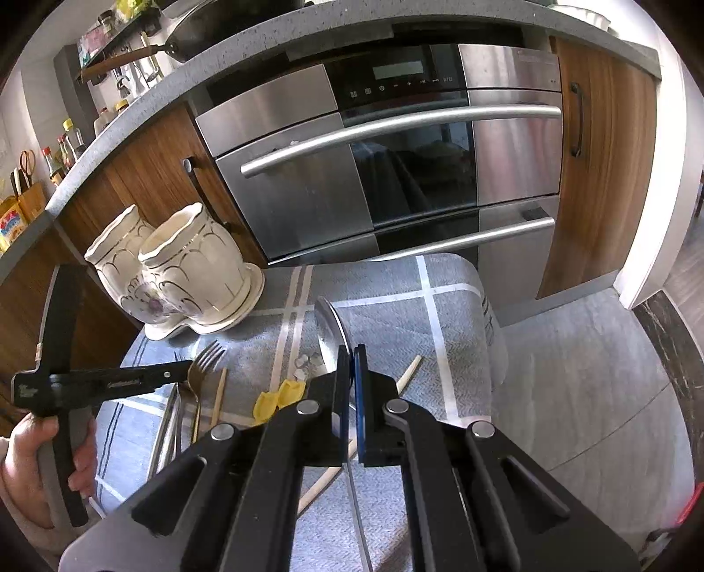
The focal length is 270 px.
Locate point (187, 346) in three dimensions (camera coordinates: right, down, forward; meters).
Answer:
(-0.184, 0.066, 0.265)

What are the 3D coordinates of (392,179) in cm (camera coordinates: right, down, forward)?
(6.5, -16.8, 38.8)

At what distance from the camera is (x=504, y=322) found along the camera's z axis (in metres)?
0.68

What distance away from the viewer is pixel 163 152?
31.1 centimetres

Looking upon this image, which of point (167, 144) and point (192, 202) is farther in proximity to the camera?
point (192, 202)

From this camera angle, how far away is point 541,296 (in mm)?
596

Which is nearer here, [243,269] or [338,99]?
[243,269]

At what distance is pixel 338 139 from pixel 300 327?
230 mm

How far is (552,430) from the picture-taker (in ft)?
1.50

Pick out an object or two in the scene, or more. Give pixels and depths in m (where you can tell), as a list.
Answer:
- holder (185, 269): 0.196 m
- grey floor (594, 374)
- metal spoon (332, 330)
- chopstick (409, 370): 0.181 m
- steel oven (396, 176): 0.385 m

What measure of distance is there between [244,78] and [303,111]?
0.10 meters

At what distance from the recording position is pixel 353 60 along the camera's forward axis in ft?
0.85

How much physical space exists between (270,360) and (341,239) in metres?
0.28

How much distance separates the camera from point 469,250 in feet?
1.51

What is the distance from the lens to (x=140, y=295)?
0.21 meters

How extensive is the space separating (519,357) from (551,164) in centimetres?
51.2

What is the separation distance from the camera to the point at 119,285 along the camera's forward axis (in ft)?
0.65

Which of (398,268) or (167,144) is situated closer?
(398,268)
